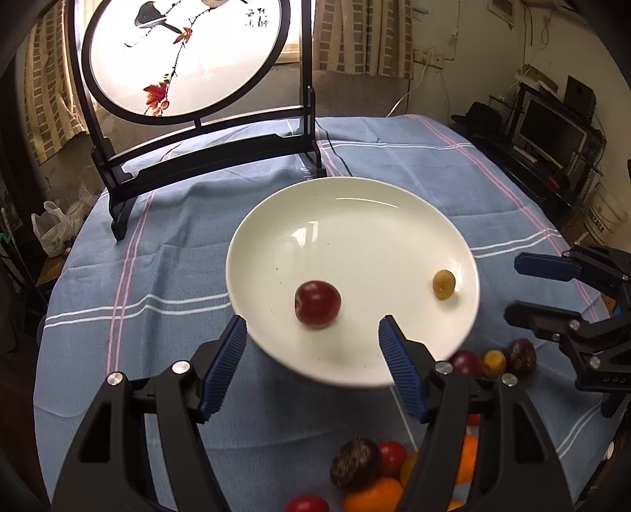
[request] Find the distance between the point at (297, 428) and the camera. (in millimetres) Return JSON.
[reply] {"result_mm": 155}
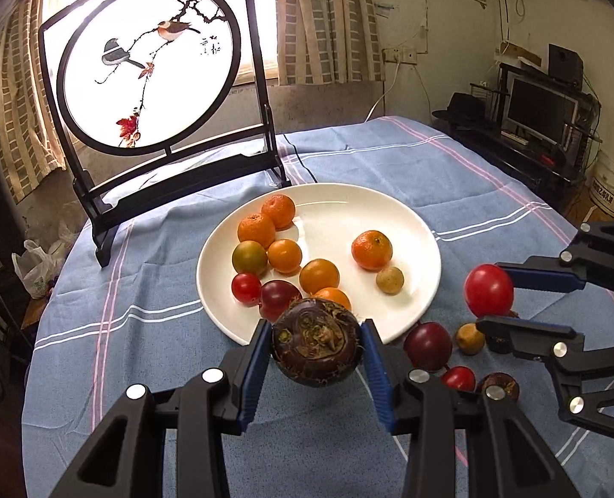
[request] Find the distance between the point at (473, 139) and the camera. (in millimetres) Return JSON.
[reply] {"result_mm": 952}
